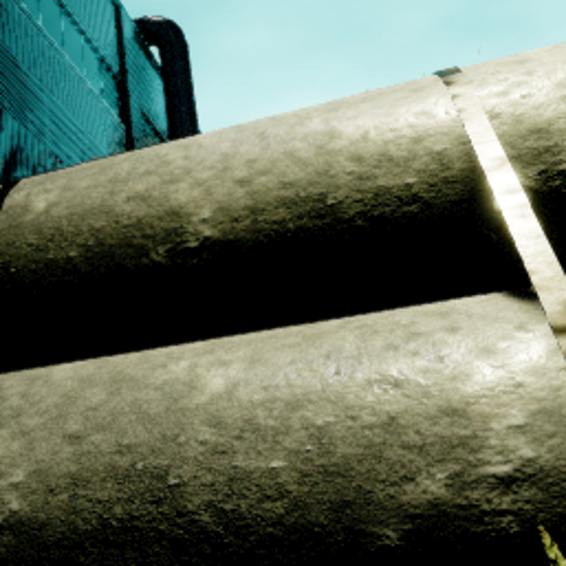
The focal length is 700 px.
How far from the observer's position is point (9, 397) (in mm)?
3490

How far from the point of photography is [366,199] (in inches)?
163

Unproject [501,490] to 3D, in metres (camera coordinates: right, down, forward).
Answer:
(0.75, 0.73, 2.72)

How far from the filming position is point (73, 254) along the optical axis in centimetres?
436

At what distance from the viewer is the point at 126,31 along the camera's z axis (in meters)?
20.2

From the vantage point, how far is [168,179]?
4.47 m

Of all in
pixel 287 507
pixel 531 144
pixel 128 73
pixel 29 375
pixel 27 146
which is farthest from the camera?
pixel 128 73

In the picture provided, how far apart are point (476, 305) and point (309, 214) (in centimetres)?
114

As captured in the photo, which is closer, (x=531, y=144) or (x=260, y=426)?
(x=260, y=426)

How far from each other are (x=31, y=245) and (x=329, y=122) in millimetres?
2068

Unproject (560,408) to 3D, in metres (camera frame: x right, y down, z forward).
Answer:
(0.98, 0.45, 2.83)

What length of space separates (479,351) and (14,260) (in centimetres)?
291

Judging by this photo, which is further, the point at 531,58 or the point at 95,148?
the point at 95,148

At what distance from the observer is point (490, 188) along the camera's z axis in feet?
13.3

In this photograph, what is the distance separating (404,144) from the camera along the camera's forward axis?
4.22 m

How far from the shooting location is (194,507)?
287 cm

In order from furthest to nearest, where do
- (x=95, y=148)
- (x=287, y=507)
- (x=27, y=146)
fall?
1. (x=95, y=148)
2. (x=27, y=146)
3. (x=287, y=507)

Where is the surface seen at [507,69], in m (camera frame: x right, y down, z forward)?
(1.28, -1.27, 4.44)

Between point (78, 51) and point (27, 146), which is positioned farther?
point (78, 51)

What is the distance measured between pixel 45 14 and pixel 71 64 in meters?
1.27

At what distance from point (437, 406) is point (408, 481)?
32 cm

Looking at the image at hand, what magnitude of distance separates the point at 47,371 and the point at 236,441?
138 cm

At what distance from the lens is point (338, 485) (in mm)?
2816
